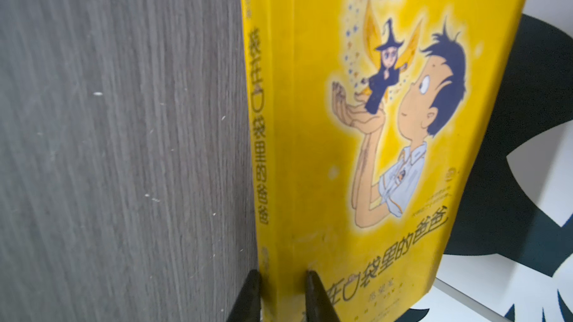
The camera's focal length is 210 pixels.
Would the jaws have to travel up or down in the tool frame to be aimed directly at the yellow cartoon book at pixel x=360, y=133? up
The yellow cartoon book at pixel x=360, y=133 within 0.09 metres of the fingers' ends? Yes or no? yes
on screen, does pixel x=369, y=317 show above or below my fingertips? below
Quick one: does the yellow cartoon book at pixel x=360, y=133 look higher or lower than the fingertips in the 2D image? higher
